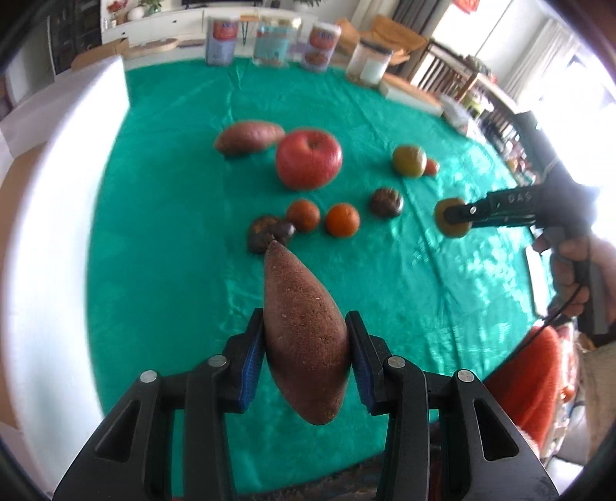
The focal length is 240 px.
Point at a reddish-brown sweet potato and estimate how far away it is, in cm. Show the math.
Pixel: (300, 308)
Edges: (265, 336), (346, 328)
Apparent size = √((346 - 265)² + (336 - 328)²) = 81 px
True size ≈ 3.6 cm
Distance from the camera = focal length · true size / apparent size = 240 · 3.6 / 81 = 10.7 cm
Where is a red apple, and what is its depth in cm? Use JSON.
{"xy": [309, 159], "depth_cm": 21.5}
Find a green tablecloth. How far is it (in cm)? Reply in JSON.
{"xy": [173, 270], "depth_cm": 18.3}
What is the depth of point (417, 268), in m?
0.254
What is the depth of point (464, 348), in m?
0.227
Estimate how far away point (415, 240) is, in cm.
27.1
